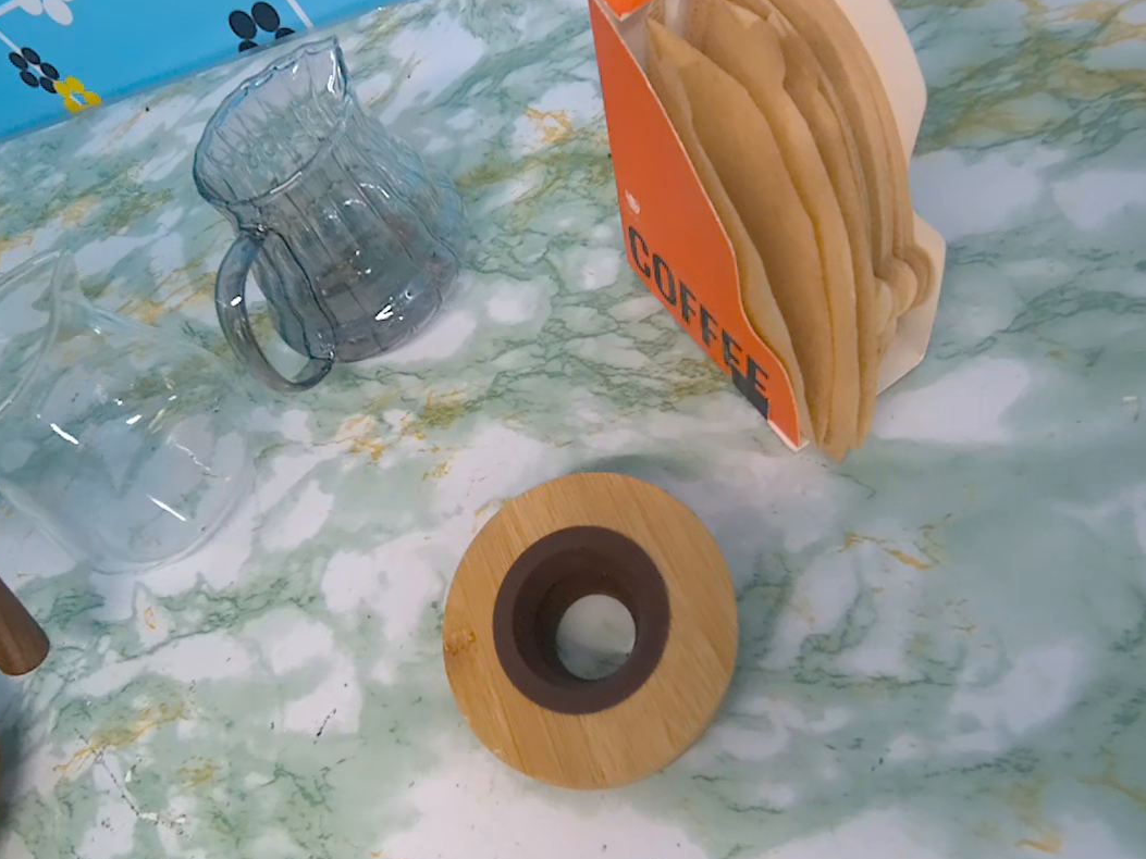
Q: If the photo were rotated 360 degrees, which side would the grey ribbed pitcher end up on, right or left?
A: Left.
Q: To set a cup down right next to the grey ribbed pitcher, which side of the image should it go on, left or right?
A: Left.
